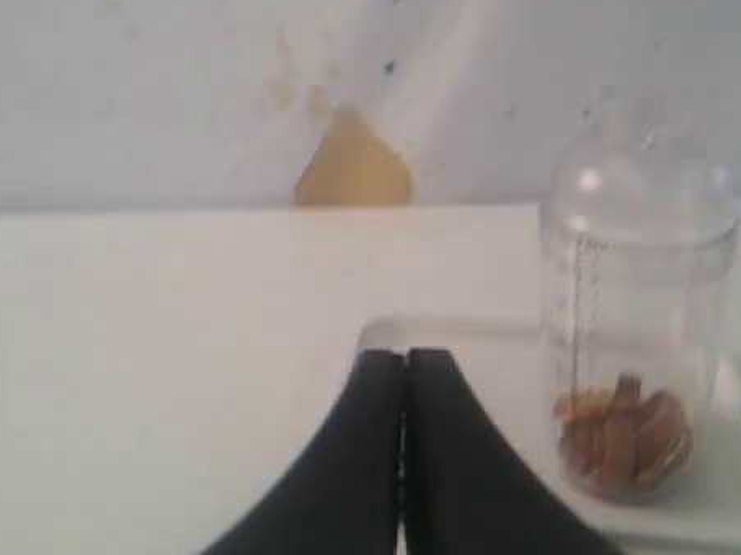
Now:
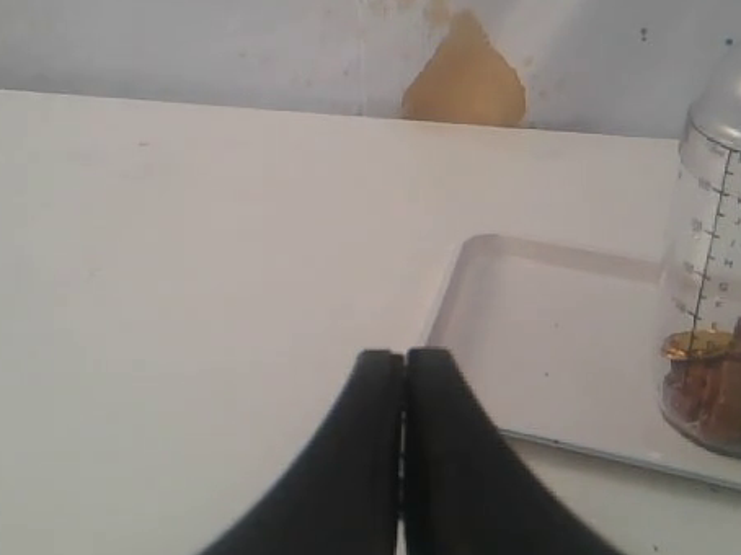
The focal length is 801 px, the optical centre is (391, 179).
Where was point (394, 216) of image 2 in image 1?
[297, 313]
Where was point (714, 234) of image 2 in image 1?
[576, 311]
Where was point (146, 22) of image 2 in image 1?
[27, 144]
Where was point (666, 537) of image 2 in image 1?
out of view
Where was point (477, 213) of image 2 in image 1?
[376, 299]
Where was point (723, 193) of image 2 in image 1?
[579, 275]
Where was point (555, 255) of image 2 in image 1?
[452, 333]
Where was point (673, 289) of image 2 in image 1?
[553, 359]
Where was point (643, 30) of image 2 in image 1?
[508, 106]
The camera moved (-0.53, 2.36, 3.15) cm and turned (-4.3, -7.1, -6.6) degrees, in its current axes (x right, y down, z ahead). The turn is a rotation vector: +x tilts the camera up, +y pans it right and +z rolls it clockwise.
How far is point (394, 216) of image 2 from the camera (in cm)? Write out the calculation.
Same point in image 1: (297, 313)
Lens distortion: small
Without the rotation = (297, 313) rotated by (4.3, 7.1, 6.6) degrees = (386, 245)
Parallax in y = 245 - 216 = 29 px
Pixels from centre = 245 - 179 = 66 px
Depth = (focal length * move down - pixels from centre * move ahead) / parallax = (801 * 2.36 - 66 * 3.15) / 29 = (1890.36 - 207.9) / 29 = 1682.46 / 29 = 58.0 cm
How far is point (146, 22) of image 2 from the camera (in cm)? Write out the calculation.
Same point in image 1: (27, 144)
Lens distortion: small
Without the rotation = (27, 144) rotated by (4.3, 7.1, 6.6) degrees = (148, 52)
Parallax in y = 52 - 22 = 30 px
Pixels from centre = 52 - 179 = -127 px
Depth = (focal length * move down - pixels from centre * move ahead) / parallax = (801 * 2.36 - (-127) * 3.15) / 30 = (1890.36 - (-400.05)) / 30 = 2290.41 / 30 = 76.3 cm
